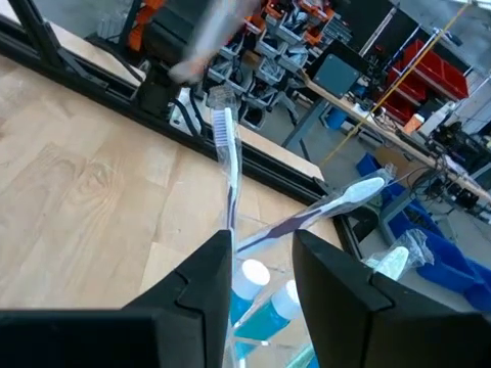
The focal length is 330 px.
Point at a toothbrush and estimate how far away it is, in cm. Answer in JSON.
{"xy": [365, 188], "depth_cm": 26.5}
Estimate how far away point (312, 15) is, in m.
1.85
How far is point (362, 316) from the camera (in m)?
0.06
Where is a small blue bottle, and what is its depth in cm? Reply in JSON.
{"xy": [272, 317], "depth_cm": 25.2}
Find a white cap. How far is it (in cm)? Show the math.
Position in the image: (252, 277)
Edges: (236, 294), (263, 264)
Size in pixels = sqrt((263 - 236)^2 + (294 - 264)^2) = 40 px
Actual size: about 2.9 cm
Distance = focal length * actual size / size in pixels = 330 * 2.9 / 40 = 23.9 cm
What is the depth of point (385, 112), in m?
2.51
